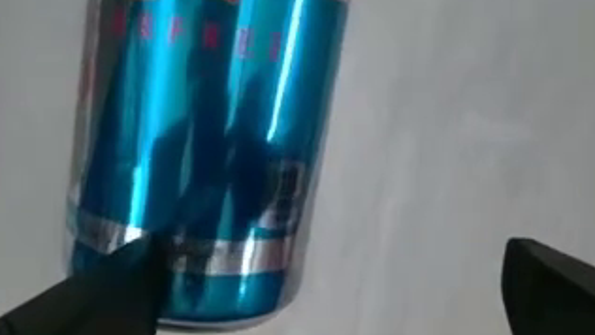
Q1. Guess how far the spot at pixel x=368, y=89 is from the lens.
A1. 0.243 m

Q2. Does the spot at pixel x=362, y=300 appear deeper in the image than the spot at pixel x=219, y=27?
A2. yes

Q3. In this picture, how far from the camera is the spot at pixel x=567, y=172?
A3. 0.257 m

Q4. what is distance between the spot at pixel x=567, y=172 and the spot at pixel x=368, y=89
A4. 0.091 m

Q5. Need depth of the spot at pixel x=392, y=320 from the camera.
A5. 0.238 m

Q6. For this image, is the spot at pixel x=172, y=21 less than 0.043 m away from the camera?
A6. no

